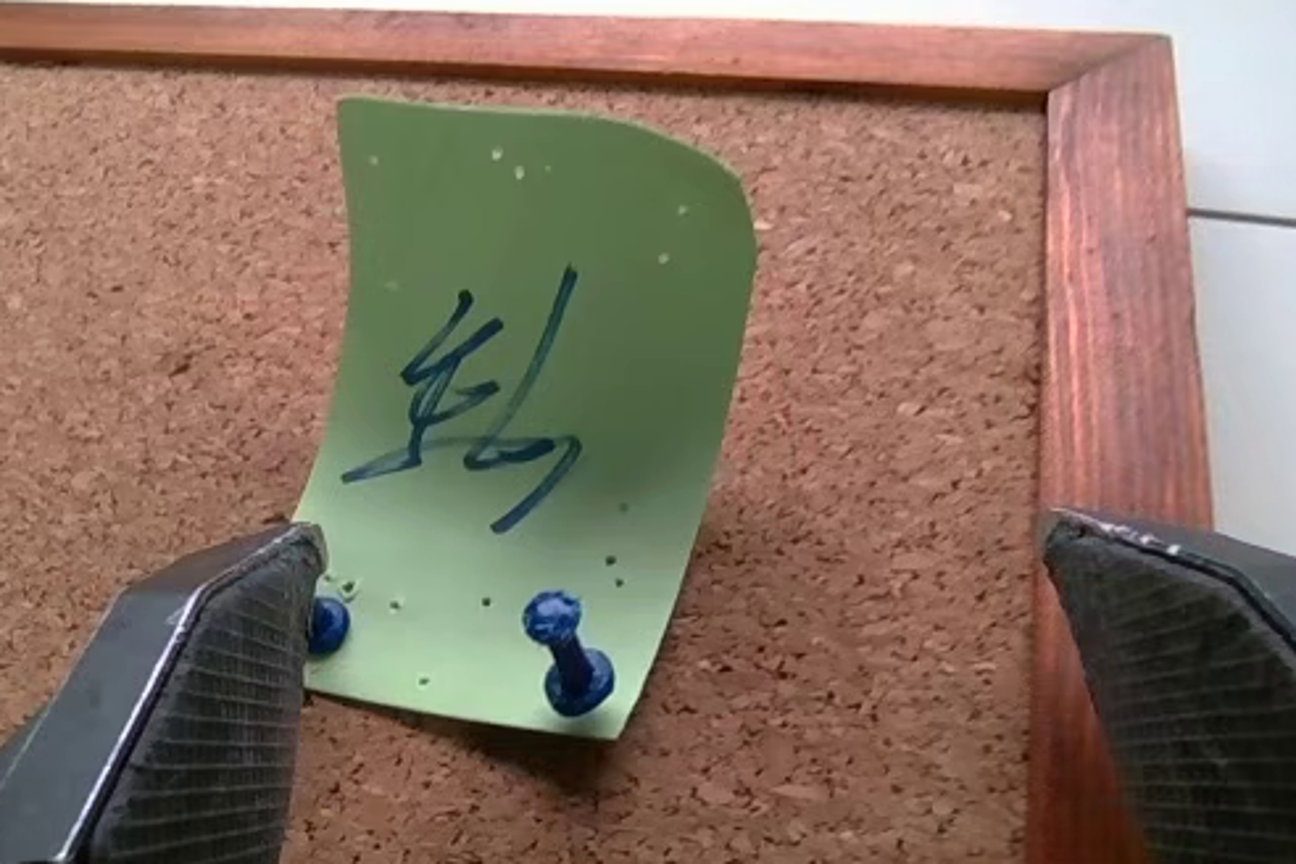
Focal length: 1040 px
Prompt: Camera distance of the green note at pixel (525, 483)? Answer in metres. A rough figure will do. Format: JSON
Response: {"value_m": 0.13}

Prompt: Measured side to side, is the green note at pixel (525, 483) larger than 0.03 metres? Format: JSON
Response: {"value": true}

